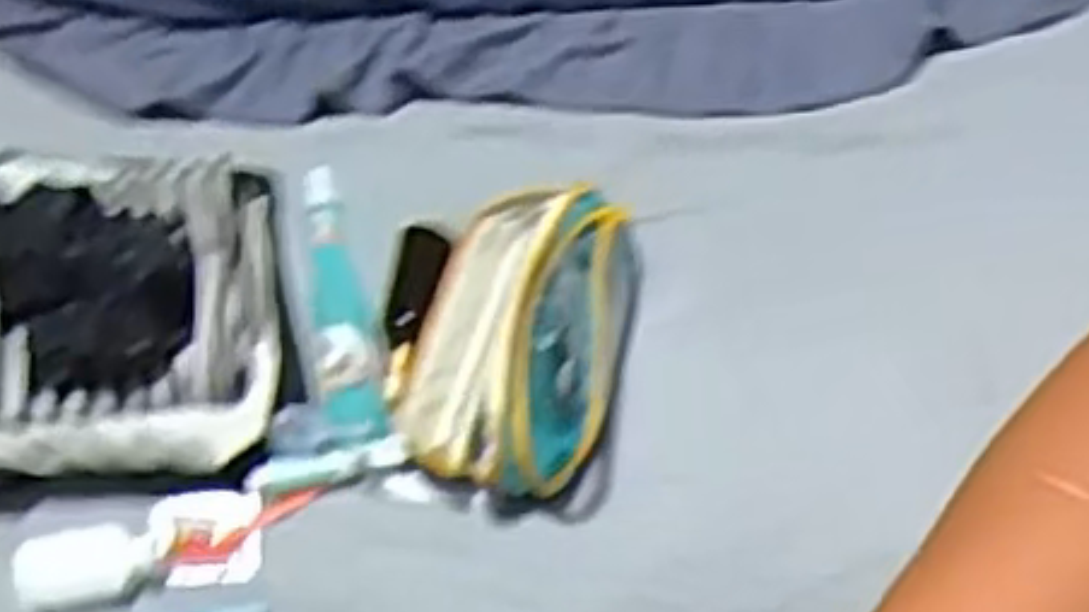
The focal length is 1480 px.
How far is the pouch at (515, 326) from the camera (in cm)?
100.4
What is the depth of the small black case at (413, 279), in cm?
105.5
